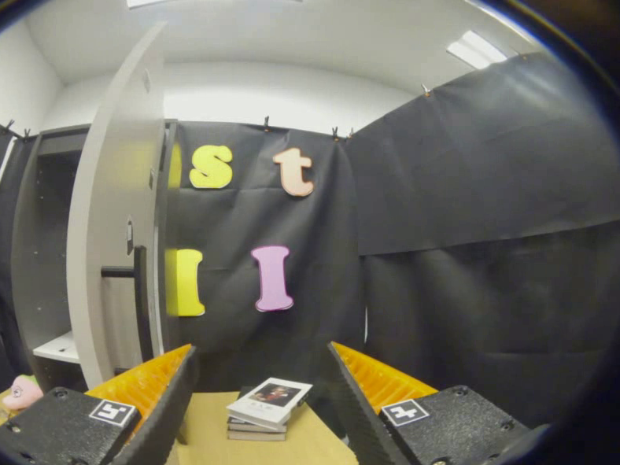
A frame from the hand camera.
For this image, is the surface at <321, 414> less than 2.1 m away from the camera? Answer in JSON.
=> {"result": true}
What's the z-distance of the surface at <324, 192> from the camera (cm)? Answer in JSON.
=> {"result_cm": 109}
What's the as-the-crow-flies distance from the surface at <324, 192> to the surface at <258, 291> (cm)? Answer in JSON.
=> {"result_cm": 55}
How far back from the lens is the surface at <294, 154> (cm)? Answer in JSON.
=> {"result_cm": 112}
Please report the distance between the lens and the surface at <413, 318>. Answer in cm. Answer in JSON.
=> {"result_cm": 80}
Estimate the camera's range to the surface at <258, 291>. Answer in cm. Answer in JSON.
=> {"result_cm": 91}
